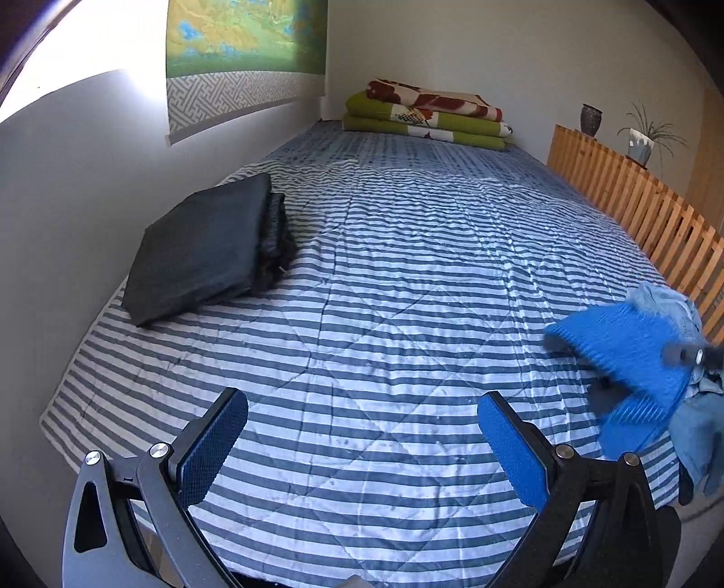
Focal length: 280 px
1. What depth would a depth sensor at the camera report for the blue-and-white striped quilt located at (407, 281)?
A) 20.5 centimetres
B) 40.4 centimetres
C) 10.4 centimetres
B)
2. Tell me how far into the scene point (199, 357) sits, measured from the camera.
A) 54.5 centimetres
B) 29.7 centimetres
B)
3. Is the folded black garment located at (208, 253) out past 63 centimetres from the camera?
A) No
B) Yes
A)
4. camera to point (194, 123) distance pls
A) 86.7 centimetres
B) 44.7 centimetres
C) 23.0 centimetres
B)
